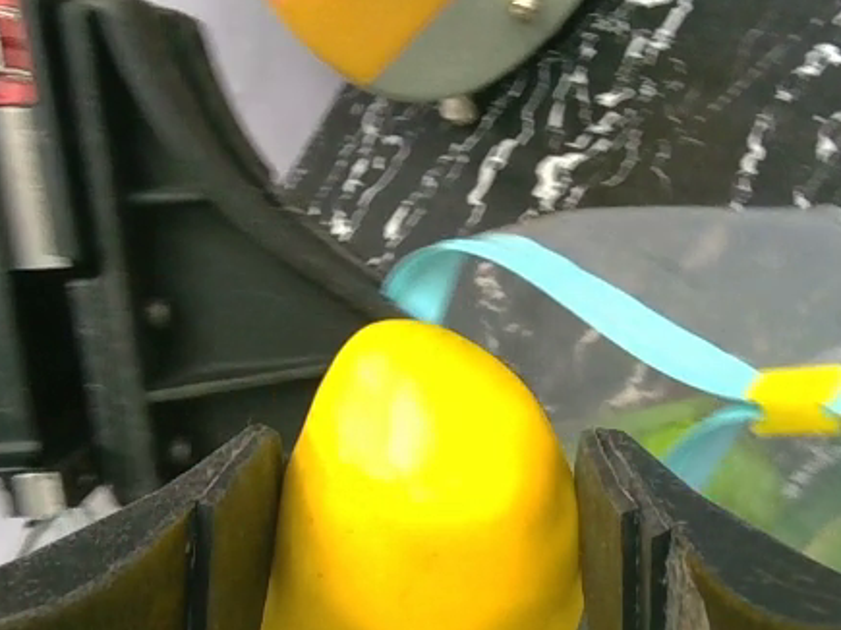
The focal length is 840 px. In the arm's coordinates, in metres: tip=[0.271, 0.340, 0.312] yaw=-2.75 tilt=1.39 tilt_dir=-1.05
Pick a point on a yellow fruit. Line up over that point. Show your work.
Yellow fruit: at (424, 592)
Going straight down, the gripper lands at: (432, 445)
Offset right in the image ≈ 0.006 m
Offset up in the image ≈ -0.028 m
Image right, in the arm's axes = (cos(yaw), sin(yaw)) = (cos(-2.75), sin(-2.75)) = (-0.924, -0.382)
Image up, in the arm's axes = (-sin(yaw), cos(yaw)) = (0.382, -0.924)
Move = offset right · image right + offset up · image up = 0.006 · (-0.924, -0.382) + (-0.028) · (0.382, -0.924) = (-0.016, 0.024) m
Target = tip + move = (0.271, 0.340) + (-0.016, 0.024) = (0.255, 0.364) m
Length of the move = √((-0.016)² + 0.024²) = 0.029 m
Lined up already (within 0.02 m)? 0.029 ≥ 0.02, so no
